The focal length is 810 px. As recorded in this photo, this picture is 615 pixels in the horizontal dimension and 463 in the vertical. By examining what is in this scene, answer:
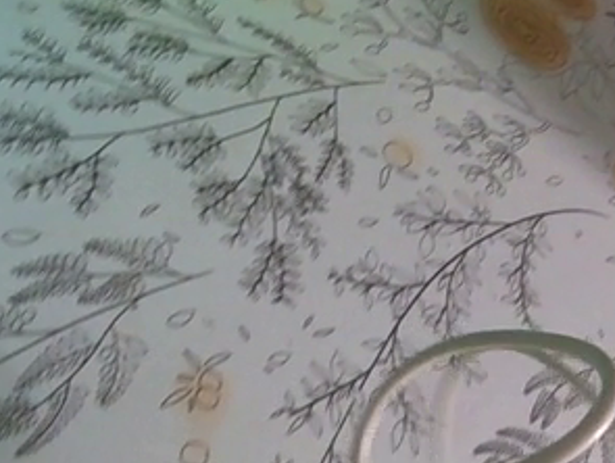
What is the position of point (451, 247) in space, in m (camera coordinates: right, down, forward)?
(0.040, 0.005, 0.224)

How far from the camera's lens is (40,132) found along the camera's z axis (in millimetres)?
188

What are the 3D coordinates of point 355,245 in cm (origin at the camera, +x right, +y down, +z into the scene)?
(1.2, 0.4, 20.9)

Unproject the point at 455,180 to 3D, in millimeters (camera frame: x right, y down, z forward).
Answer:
(43, -15, 238)

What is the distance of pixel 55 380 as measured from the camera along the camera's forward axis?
15.9 centimetres

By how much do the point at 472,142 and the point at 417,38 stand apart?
41mm

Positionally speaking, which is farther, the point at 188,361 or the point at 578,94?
the point at 578,94

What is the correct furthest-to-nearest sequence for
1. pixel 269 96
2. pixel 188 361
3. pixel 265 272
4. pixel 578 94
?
1. pixel 578 94
2. pixel 269 96
3. pixel 265 272
4. pixel 188 361

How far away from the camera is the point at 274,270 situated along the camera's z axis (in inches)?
7.67

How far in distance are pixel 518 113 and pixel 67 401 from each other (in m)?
0.175

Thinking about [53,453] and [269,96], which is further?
[269,96]

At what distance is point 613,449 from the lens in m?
0.210

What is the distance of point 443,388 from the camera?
19.7 cm

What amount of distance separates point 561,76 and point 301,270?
146 mm

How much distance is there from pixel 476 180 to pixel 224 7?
8.8cm

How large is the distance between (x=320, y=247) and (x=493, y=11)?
0.136 m

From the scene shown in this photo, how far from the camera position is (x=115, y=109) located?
0.200m

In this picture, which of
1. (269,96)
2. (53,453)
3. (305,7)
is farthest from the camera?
(305,7)

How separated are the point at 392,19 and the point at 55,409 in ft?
0.548

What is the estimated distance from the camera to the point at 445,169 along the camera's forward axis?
23.9cm

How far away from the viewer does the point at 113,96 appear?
0.202 metres

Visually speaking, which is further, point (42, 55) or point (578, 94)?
point (578, 94)

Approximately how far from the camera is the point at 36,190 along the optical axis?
0.590 feet
